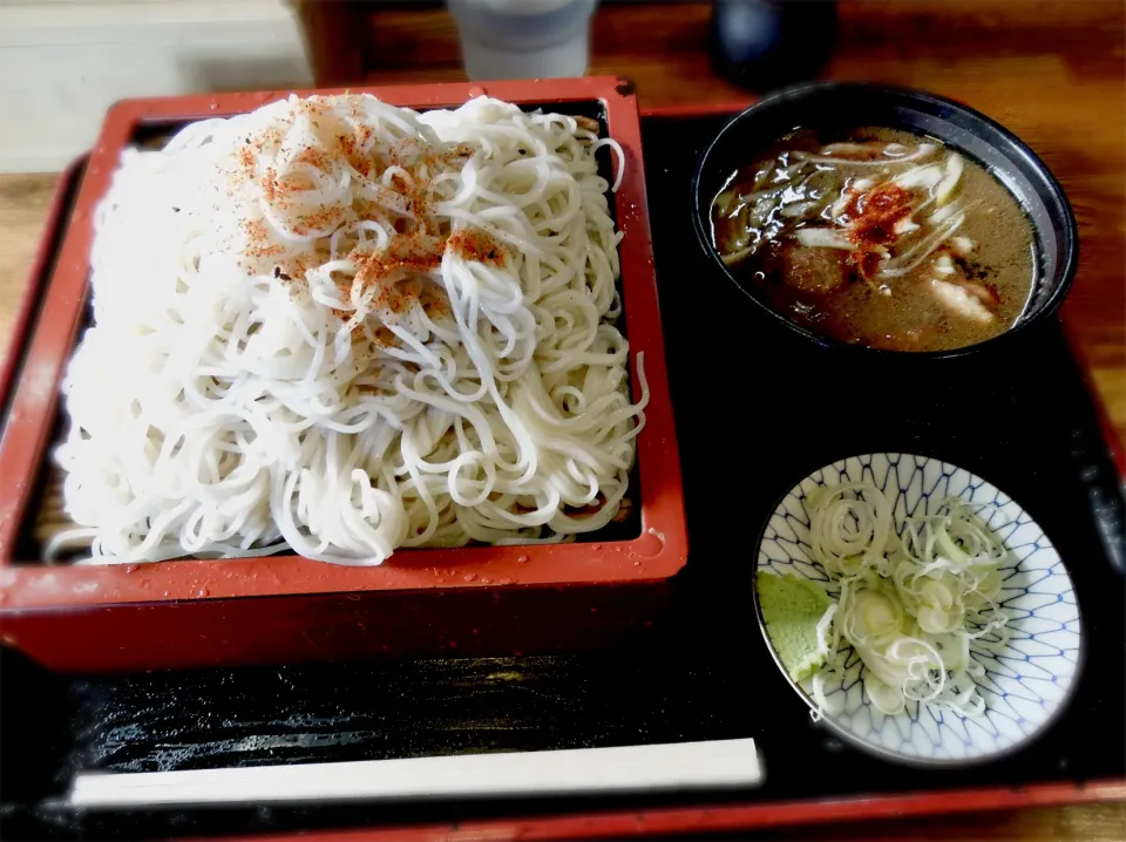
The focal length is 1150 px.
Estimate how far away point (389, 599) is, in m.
0.33
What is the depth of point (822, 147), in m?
0.42
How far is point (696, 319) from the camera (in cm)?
40.6
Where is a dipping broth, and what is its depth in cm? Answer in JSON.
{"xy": [879, 238], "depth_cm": 40.5}
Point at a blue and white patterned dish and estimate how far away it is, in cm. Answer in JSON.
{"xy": [1006, 669], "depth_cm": 34.1}
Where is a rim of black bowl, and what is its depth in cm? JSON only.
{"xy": [928, 107], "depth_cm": 41.1}
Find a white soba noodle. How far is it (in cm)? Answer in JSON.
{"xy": [352, 339], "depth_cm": 33.7}
